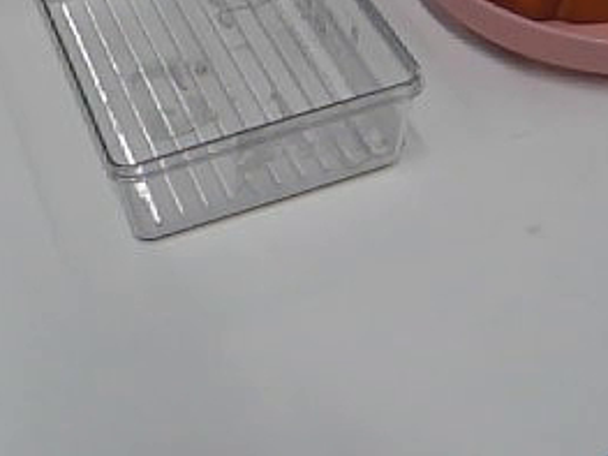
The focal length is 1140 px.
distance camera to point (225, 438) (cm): 40.8
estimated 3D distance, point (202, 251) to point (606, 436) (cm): 17.0
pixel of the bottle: Not in view.
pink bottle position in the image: No pink bottle in view.
